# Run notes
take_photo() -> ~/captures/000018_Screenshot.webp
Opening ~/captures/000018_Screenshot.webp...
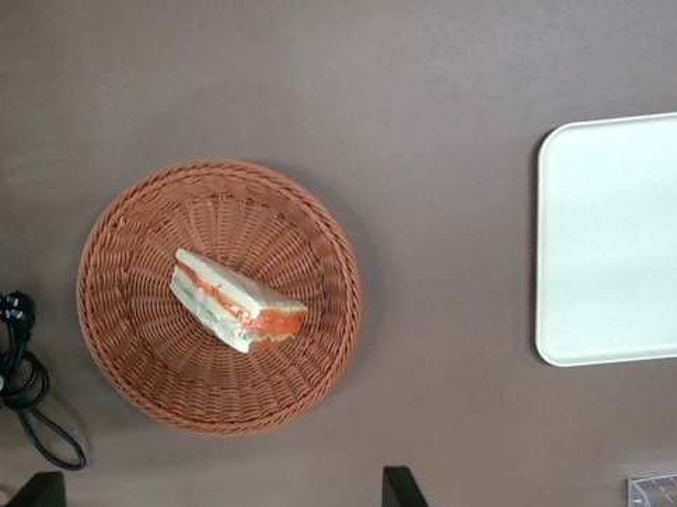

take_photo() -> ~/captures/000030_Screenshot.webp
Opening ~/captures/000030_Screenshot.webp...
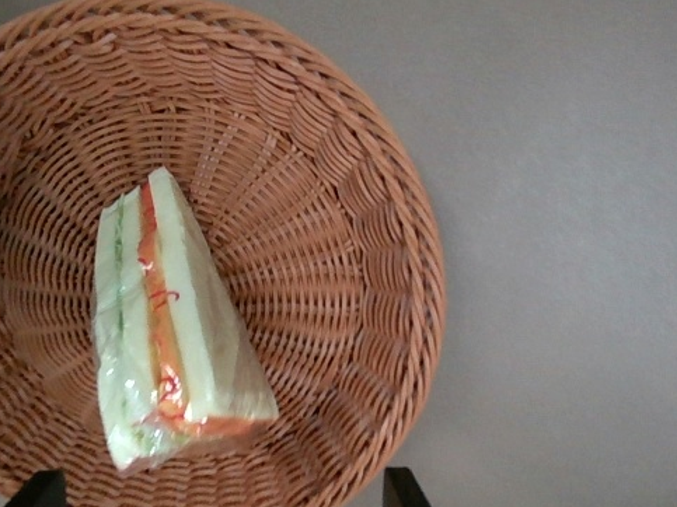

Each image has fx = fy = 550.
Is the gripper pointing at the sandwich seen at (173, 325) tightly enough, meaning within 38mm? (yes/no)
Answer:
No
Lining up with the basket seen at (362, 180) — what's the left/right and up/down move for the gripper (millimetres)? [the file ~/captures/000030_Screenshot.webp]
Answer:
Shift 45mm to the right and 91mm up.
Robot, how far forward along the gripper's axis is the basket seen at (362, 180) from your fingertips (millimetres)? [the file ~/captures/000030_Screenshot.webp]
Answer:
Something like 118mm.
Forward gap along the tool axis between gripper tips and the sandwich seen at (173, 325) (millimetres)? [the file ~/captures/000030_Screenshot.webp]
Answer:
About 68mm along the axis.
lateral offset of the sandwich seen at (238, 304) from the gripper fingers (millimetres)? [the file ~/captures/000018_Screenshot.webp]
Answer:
39mm to the left, roughly.
